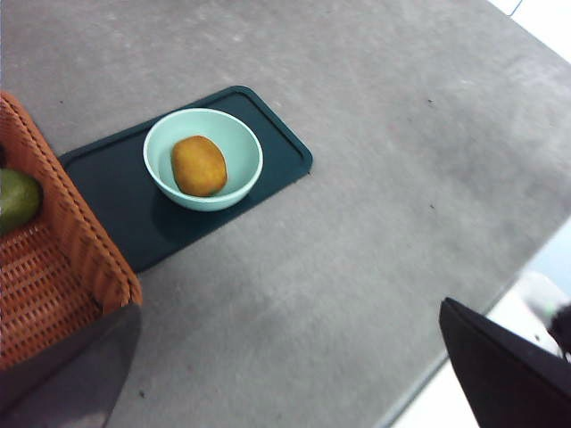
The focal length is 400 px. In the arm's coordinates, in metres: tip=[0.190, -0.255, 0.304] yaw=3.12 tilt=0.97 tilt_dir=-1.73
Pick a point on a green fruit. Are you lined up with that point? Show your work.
Green fruit: at (20, 191)
Spot straight below the gripper: below the image
Error right in the image ≈ -0.206 m
Error up in the image ≈ 0.179 m
Image right, in the arm's axes = (cos(yaw), sin(yaw)) = (cos(3.12), sin(3.12)) = (-1.000, 0.022)
Image up, in the arm's axes = (-sin(yaw), cos(yaw)) = (-0.022, -1.000)
Move = error right × image right + error up × image up = -0.206 × (-1.000, 0.022) + 0.179 × (-0.022, -1.000) = (0.202, -0.184) m
Goal = tip + move = (0.190, -0.255) + (0.202, -0.184) = (0.392, -0.439) m
Length of the move = √(0.202² + (-0.184)²) = 0.273 m
Lined up (within 0.02 m)? 0.273 ≥ 0.02, so no
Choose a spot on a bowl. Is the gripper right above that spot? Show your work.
Bowl: at (235, 138)
Spot straight below the gripper: below the image
Error right in the image ≈ -0.023 m
Error up in the image ≈ 0.292 m
Image right, in the arm's axes = (cos(yaw), sin(yaw)) = (cos(3.12), sin(3.12)) = (-1.000, 0.022)
Image up, in the arm's axes = (-sin(yaw), cos(yaw)) = (-0.022, -1.000)
Move = error right × image right + error up × image up = -0.023 × (-1.000, 0.022) + 0.292 × (-0.022, -1.000) = (0.017, -0.293) m
Goal = tip + move = (0.190, -0.255) + (0.017, -0.293) = (0.207, -0.548) m
Length of the move = √(0.017² + (-0.293)²) = 0.293 m
Lined up (within 0.02 m)? 0.293 ≥ 0.02, so no
